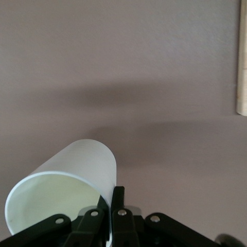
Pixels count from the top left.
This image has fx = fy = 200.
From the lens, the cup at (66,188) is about nineteen centimetres away.
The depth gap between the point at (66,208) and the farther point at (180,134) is eight centimetres.
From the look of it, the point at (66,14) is twenty-four centimetres from the camera.
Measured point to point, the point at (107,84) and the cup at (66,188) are thirteen centimetres apart.
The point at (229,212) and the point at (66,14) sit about thirty-five centimetres from each other.
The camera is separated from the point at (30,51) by twenty-six centimetres.
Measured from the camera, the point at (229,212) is twenty-eight centimetres away.
